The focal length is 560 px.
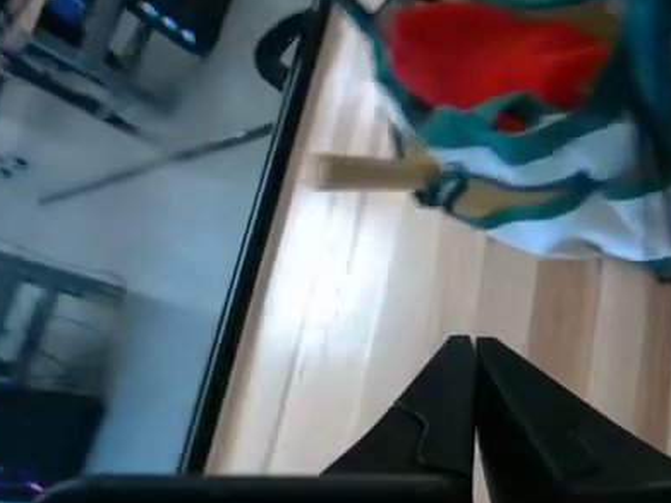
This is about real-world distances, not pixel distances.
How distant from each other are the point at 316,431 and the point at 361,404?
0.05m

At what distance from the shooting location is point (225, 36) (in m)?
3.59

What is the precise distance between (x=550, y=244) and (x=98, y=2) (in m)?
3.79

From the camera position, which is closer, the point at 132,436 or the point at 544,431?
the point at 544,431

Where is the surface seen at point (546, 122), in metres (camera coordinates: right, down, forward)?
(0.079, -0.048, 0.200)

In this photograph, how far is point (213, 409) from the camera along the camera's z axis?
1.814ft

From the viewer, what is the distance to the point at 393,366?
40.9cm

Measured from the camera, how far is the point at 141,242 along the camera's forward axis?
11.061ft

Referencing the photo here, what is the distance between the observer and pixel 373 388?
0.42 metres

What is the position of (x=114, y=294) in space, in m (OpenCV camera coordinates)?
(-1.241, 0.249, 3.366)

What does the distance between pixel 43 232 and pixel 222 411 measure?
456.5 cm

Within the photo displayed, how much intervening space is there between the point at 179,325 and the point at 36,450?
0.88 metres

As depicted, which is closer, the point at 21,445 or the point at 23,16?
the point at 21,445

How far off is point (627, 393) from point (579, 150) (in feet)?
0.49

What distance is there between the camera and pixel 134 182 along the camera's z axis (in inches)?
150.70

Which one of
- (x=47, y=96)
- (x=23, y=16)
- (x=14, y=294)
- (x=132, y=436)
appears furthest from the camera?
(x=47, y=96)

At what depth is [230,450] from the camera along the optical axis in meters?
0.52

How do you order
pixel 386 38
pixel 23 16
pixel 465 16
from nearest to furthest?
pixel 465 16, pixel 386 38, pixel 23 16

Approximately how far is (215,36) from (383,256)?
3.56 metres

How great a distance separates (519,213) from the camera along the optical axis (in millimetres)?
249

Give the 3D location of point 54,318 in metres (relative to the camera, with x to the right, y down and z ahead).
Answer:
(-1.470, 0.359, 3.164)

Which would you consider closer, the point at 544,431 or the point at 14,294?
the point at 544,431

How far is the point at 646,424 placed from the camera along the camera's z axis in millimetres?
264
